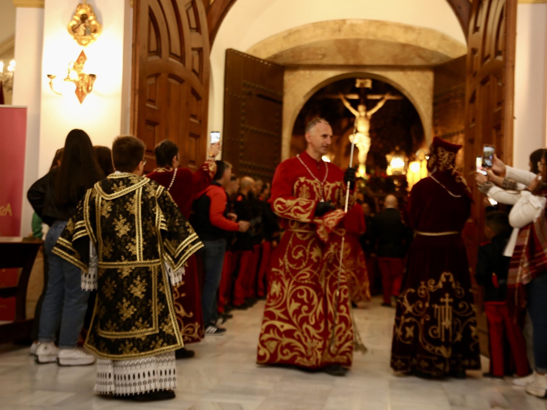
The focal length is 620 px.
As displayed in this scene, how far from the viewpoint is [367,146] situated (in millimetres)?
13774

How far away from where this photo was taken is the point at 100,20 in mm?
6392

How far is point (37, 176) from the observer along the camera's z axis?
6585 mm

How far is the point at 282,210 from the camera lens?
440 centimetres

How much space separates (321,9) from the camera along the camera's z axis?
11508 mm

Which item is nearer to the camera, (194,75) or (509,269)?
(509,269)

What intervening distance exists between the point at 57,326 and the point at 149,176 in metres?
1.31

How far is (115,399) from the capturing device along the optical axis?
11.6 ft

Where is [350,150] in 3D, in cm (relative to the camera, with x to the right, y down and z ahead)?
(189, -136, 1520)

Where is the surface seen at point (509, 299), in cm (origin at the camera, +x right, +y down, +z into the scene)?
(155, 62, 404)

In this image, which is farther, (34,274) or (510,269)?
(34,274)

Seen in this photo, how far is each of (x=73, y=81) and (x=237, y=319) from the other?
120 inches

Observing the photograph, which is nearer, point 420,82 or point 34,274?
point 34,274

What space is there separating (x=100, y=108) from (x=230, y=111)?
383 cm

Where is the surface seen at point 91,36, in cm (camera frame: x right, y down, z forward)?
(-185, -172, 630)

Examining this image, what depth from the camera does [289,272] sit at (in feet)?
14.6

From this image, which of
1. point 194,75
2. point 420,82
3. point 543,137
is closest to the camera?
point 543,137

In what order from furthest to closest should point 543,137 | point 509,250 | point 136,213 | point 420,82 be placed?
point 420,82, point 543,137, point 509,250, point 136,213

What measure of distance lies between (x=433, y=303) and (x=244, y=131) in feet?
22.0

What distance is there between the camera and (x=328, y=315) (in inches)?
173

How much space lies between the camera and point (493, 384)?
4171mm

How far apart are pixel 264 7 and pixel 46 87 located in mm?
5538

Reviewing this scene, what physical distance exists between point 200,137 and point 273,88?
4.61 m
